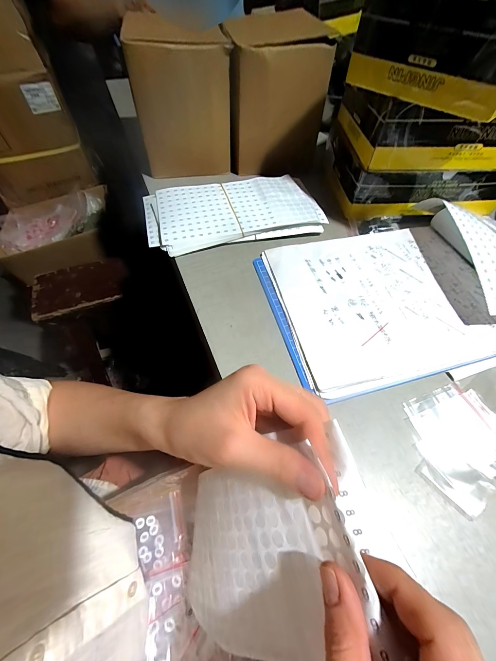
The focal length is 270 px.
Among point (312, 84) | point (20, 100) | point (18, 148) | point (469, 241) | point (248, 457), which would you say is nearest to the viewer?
point (248, 457)

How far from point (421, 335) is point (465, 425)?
0.099m

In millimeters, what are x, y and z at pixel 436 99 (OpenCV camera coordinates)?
(195, -239, 282)

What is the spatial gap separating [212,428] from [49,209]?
1.007m

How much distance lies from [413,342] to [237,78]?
440 mm

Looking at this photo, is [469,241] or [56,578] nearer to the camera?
[56,578]

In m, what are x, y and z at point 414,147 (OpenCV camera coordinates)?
(0.209, -0.231, 0.343)

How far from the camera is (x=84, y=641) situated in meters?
0.205

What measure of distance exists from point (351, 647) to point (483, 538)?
161 mm

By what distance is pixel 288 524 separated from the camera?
0.189 meters

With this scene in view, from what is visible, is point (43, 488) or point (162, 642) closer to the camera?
point (43, 488)

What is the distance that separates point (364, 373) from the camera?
28.0cm

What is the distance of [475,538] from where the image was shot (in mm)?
215

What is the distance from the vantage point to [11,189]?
2.712 feet

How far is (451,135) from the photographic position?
0.334 metres

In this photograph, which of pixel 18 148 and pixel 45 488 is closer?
pixel 45 488

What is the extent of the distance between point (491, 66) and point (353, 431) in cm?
34.8

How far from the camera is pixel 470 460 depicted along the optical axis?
24.1 centimetres

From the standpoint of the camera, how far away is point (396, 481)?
234 mm

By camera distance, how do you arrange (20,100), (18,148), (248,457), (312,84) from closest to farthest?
(248,457)
(312,84)
(20,100)
(18,148)

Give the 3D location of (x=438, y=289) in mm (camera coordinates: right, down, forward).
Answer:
(241, -51, 344)

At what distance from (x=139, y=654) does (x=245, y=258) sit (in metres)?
0.406

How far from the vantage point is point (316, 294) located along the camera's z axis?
33.8 cm
